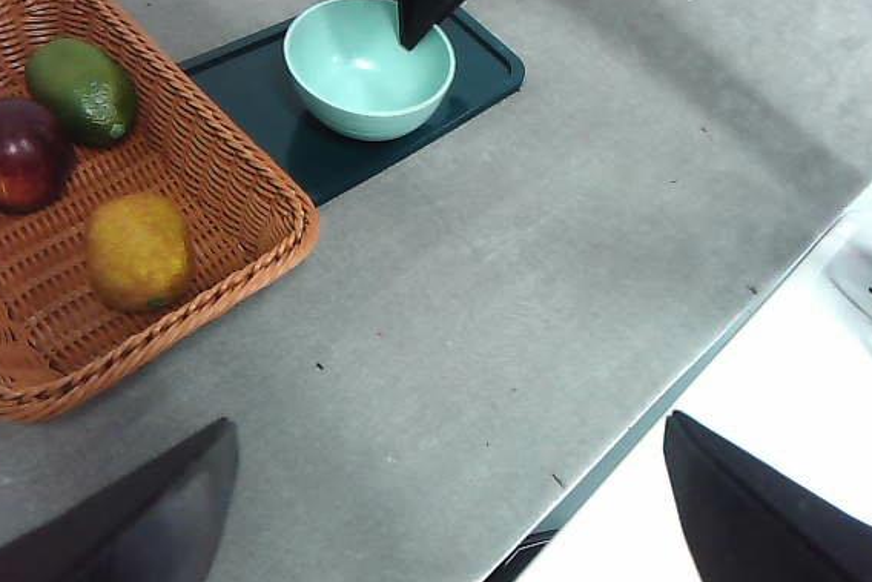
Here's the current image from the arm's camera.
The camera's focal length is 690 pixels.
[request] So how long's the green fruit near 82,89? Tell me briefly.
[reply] I'd put the green fruit near 82,89 at 7.3 centimetres.
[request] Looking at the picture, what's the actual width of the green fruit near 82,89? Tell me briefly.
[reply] About 5.0 centimetres.
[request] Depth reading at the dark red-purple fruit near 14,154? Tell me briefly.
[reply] 39.9 centimetres or so.
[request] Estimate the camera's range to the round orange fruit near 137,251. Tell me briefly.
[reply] That's 38.6 centimetres.
